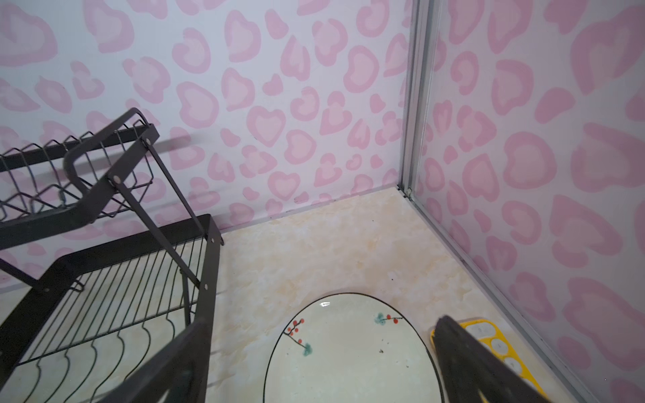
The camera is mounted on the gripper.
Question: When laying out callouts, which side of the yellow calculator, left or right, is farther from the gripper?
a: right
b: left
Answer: a

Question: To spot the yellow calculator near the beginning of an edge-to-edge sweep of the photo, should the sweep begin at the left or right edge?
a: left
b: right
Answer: b

